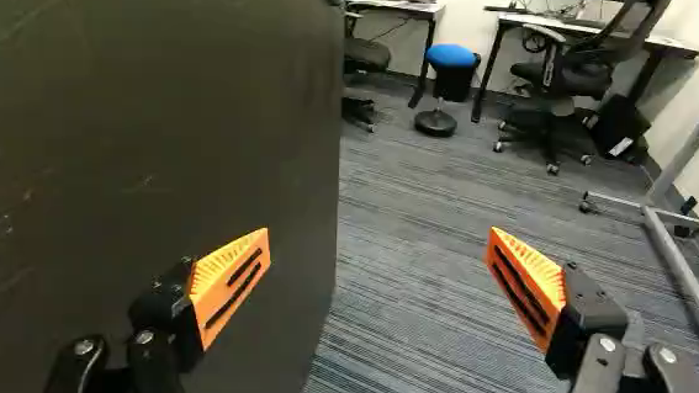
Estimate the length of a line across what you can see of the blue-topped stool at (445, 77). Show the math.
Actual size ~ 62.6 cm
Opposite edges: (426, 134), (457, 44)
Size in the image = sqrt((457 - 426)**2 + (134 - 44)**2) = 95 px
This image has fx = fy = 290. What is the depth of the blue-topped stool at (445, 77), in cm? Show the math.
Distance = focal length * actual size / size in the image = 290 * 62.6 / 95 = 191.1 cm
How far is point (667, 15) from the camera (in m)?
2.082
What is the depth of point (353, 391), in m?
0.847
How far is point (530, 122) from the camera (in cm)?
229.3
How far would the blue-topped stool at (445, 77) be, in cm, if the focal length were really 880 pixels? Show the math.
Distance = focal length * actual size / size in the image = 880 * 62.6 / 95 = 579.9 cm
